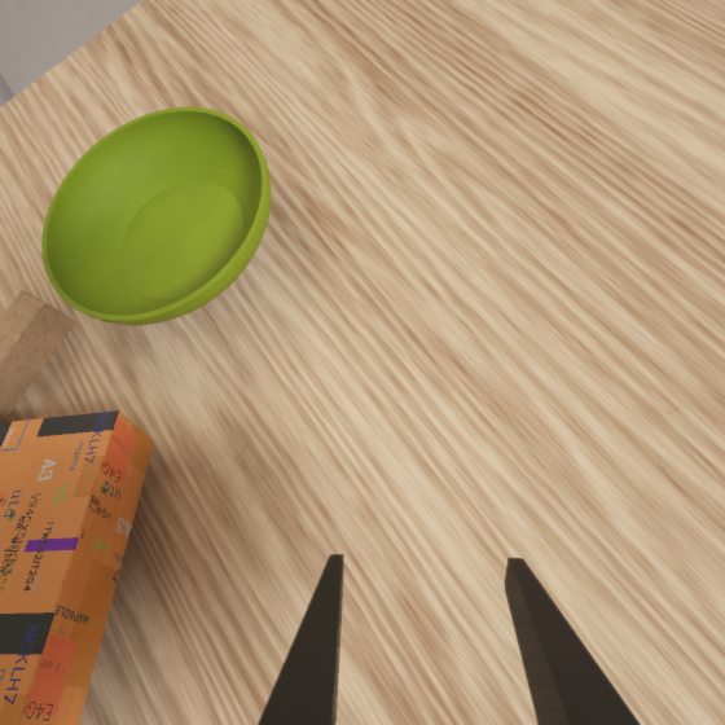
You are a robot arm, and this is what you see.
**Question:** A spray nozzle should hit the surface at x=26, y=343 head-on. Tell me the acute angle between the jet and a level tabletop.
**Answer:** 0°

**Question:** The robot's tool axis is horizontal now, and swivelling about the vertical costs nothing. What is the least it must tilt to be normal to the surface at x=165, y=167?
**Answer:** 54°

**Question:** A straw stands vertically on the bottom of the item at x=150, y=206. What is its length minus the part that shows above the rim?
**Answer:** 2.2 cm

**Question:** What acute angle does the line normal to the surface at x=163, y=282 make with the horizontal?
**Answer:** 90°

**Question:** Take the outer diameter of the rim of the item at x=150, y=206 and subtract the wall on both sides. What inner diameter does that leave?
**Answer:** 9.2 cm

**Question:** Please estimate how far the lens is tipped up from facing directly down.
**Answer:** 24°

